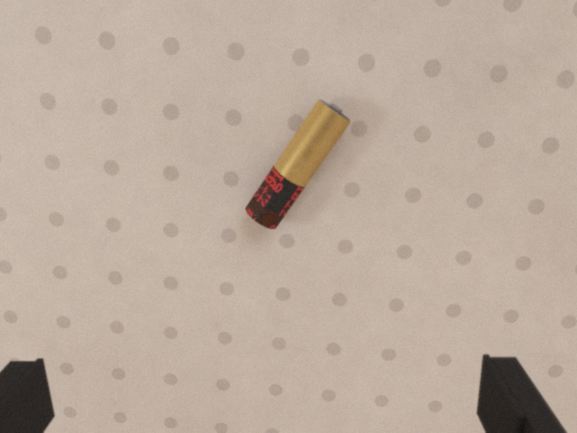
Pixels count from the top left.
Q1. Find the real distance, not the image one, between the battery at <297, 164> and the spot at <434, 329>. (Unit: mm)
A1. 94 mm

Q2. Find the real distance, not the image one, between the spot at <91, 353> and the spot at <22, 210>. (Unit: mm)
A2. 70 mm

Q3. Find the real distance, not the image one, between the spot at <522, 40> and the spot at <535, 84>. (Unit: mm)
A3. 16 mm

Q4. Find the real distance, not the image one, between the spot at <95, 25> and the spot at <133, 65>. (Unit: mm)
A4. 19 mm

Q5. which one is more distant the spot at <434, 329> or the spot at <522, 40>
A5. the spot at <434, 329>

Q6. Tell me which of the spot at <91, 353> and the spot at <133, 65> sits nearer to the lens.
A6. the spot at <133, 65>

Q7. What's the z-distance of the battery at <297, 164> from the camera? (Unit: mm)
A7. 182 mm

